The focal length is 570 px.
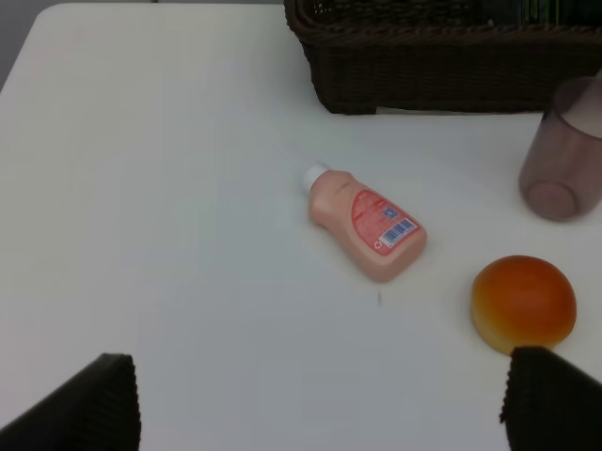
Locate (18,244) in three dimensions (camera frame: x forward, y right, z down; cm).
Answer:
(44.5, -21.7, 1.7)

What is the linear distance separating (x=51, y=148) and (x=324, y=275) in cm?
27.0

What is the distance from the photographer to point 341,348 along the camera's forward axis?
392mm

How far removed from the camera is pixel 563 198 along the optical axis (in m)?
0.43

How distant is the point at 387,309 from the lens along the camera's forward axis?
16.14 inches

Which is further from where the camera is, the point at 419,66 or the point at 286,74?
the point at 286,74

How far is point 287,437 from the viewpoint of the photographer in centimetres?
35.7

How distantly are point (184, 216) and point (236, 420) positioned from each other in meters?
0.17

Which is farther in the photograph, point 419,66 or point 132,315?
point 419,66

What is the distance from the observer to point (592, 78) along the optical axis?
0.41 meters

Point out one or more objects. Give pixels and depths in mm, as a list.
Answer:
- pink bottle [368,222]: 418 mm
- bun [525,302]: 363 mm

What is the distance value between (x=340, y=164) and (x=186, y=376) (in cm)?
22.0

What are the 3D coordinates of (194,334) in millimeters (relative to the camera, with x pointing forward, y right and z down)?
(399, -74, 78)

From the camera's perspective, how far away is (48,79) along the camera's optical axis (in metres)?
0.56

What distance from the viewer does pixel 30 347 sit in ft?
1.29

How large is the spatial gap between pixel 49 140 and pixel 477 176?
0.38 metres

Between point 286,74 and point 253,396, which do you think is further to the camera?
point 286,74

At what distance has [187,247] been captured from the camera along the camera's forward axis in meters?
0.44
